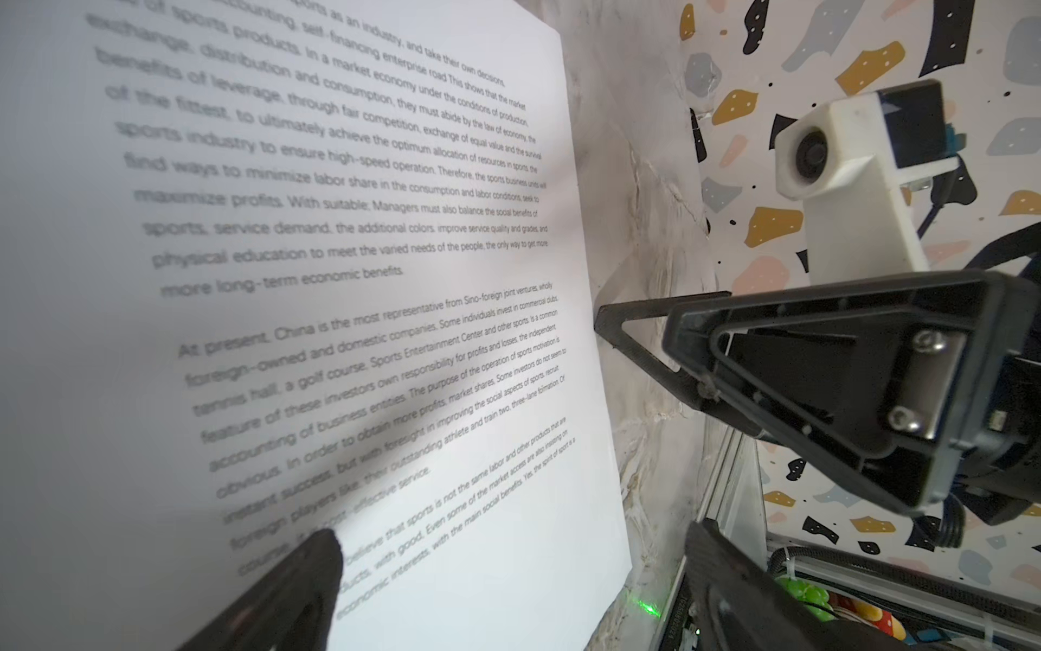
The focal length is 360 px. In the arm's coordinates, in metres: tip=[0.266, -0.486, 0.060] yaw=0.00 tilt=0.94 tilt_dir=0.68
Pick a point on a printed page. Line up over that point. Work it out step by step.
Printed page: at (301, 346)
Where the gripper would land: (412, 508)
Gap right in the picture ≈ -0.036 m
Gap up in the picture ≈ 0.050 m
Picture right, in the arm's axes = (cos(yaw), sin(yaw)) = (cos(0.00), sin(0.00)) = (1.000, 0.000)
Picture up, in the arm's axes = (-sin(yaw), cos(yaw)) = (0.000, 1.000)
Move = gap right × picture right + gap up × picture up = -0.036 × (1.000, 0.000) + 0.050 × (0.000, 1.000) = (-0.036, 0.050) m
New position = tip + move = (0.266, -0.486) + (-0.036, 0.050) = (0.230, -0.436) m
Length of the move = √((-0.036)² + 0.050²) = 0.062 m
Already lined up (within 0.02 m)? 0.062 ≥ 0.02, so no
